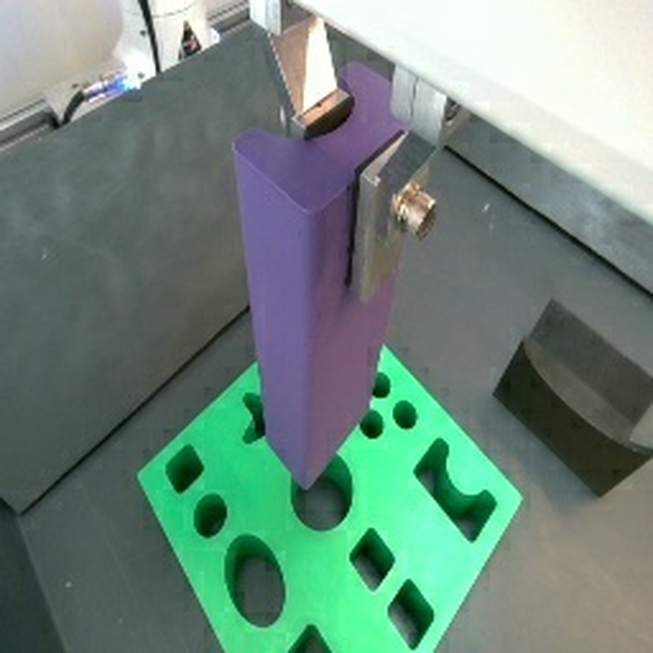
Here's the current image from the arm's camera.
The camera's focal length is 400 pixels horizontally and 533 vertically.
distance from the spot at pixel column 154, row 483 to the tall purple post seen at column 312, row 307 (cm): 25.7
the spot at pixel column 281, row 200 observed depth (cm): 11.7
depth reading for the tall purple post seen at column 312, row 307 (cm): 13.8
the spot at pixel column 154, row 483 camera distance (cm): 33.1
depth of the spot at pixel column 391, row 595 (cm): 29.5
